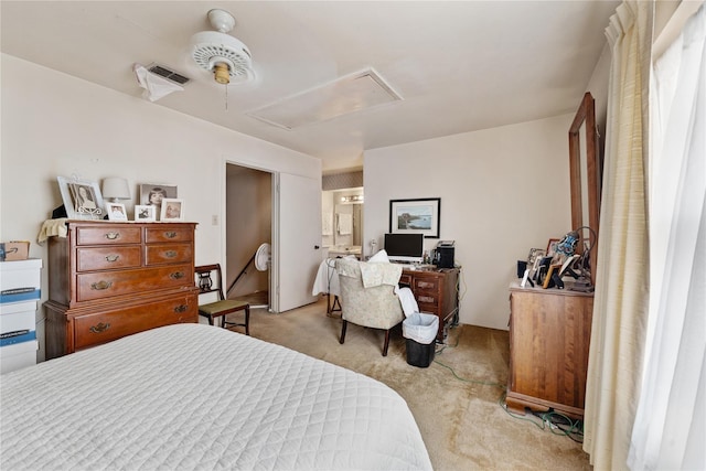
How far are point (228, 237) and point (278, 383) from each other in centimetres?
478

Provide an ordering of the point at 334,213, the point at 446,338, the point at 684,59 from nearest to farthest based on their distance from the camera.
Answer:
1. the point at 684,59
2. the point at 446,338
3. the point at 334,213

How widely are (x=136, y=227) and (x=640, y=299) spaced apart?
2.98m

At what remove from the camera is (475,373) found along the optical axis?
2.39 m

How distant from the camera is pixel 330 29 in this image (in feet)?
5.47

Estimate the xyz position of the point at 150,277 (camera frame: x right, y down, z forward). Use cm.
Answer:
(-159, 33, 225)

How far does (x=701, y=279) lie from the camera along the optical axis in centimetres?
88

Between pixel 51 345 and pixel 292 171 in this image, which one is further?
pixel 292 171

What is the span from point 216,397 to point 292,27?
187 cm

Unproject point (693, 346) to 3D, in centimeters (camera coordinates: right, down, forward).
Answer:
(106, 35, 89)

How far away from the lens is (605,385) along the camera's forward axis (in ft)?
4.11

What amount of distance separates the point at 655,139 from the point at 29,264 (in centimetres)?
332

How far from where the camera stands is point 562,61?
6.54 ft

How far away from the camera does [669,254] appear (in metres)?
1.05

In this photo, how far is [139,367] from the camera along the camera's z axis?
42.9 inches

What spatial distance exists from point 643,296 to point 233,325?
357cm

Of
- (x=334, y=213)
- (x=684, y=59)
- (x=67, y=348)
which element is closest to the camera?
(x=684, y=59)

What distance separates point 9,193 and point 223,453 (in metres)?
2.53

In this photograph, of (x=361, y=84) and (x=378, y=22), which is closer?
(x=378, y=22)

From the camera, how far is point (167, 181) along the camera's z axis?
9.25ft

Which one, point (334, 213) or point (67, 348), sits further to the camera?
point (334, 213)

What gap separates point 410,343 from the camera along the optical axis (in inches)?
97.9

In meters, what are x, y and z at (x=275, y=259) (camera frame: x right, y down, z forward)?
(-1.09, 0.34, 4.02)
